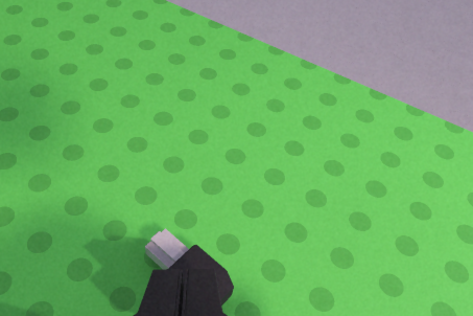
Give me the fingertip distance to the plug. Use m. It measures 0.024 meters.
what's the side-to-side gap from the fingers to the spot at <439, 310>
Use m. 0.103 meters right to line up with the spot at <439, 310>.
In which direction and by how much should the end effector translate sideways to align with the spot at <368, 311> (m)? My estimate is 0.073 meters right.
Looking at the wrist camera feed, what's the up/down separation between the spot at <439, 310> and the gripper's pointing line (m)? About 0.031 meters down.
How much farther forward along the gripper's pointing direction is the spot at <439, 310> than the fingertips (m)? Roughly 0.022 meters.
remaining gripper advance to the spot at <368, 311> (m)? Roughly 0.020 meters ahead of the tips.
